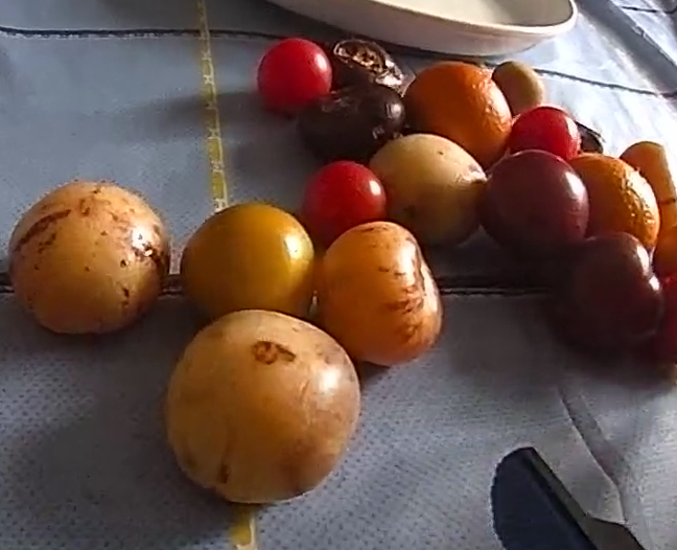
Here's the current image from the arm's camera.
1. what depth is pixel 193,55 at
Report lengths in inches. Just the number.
11.2
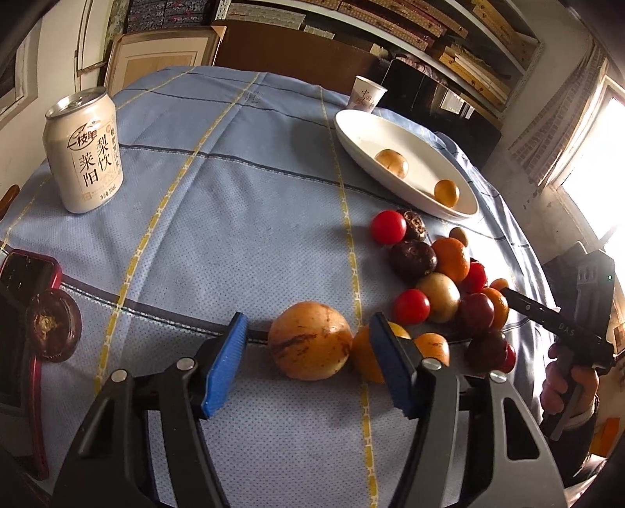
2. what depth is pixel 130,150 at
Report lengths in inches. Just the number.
7.2
